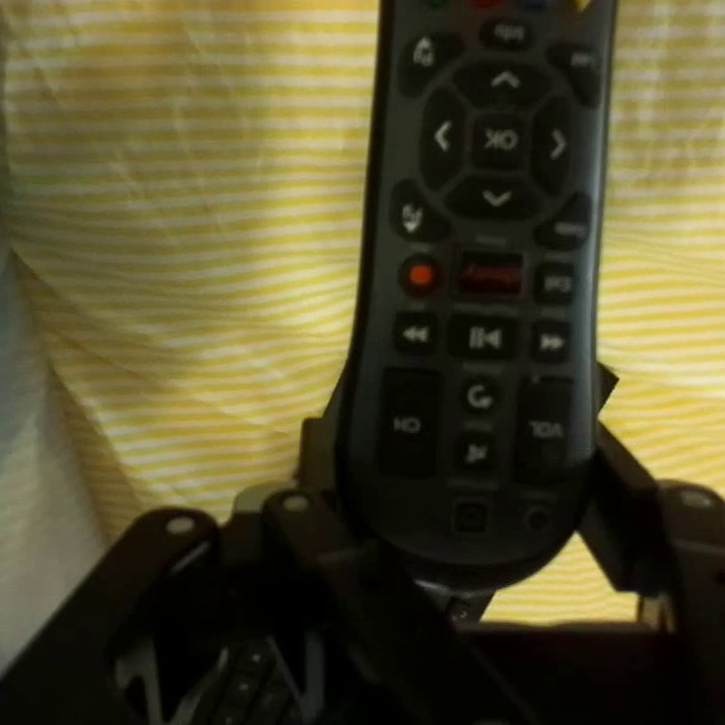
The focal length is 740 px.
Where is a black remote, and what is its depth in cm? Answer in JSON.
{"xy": [470, 406], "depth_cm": 13.7}
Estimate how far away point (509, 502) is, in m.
0.136
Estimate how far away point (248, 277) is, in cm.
32.6
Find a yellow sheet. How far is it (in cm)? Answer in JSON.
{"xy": [170, 114], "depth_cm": 29.0}
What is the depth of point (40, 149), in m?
0.293
